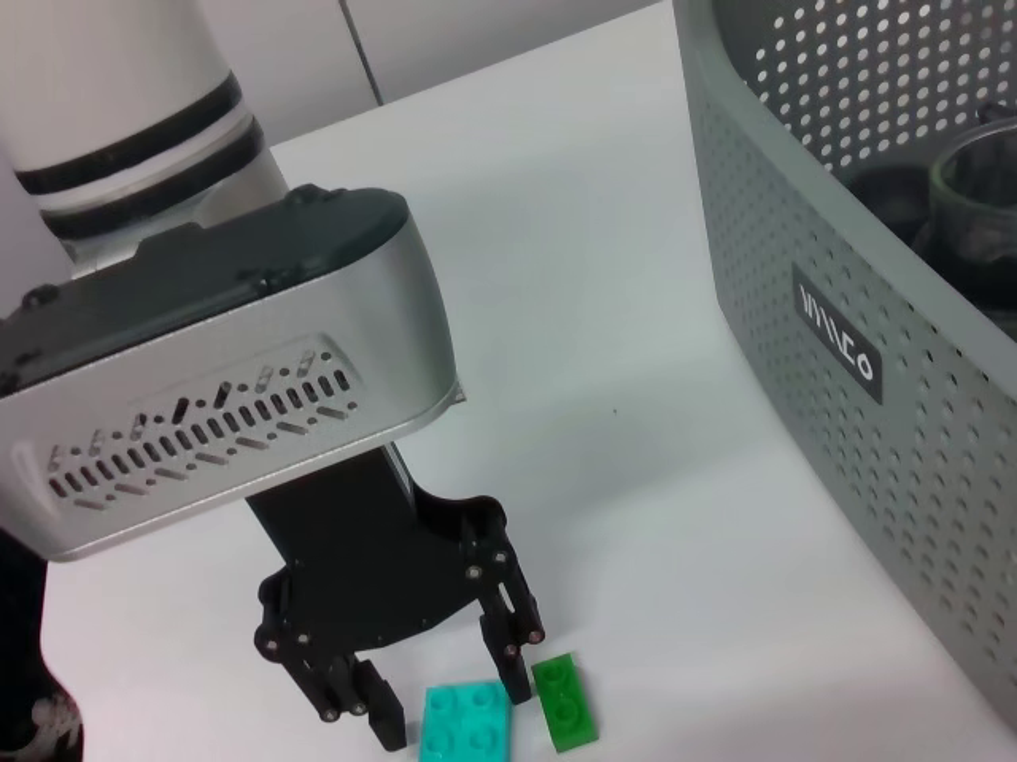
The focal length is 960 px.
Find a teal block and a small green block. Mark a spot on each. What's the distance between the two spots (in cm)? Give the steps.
Teal block: pixel (467, 718), depth ≈ 35.0 cm
Small green block: pixel (560, 686), depth ≈ 34.9 cm
Difference in the image plane ≈ 3.5 cm
Depth difference = 35.0 − 34.9 = 0.1 cm
Distance = √(difference in the image plane² + depth difference²) = √(3.5² + 0.1²) = 3.5 cm
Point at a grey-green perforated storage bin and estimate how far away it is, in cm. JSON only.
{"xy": [814, 91], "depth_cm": 45.2}
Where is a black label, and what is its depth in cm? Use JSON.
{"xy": [852, 350], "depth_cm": 30.0}
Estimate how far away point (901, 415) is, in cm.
28.3
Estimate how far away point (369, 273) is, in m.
0.200
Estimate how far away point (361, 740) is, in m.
0.364
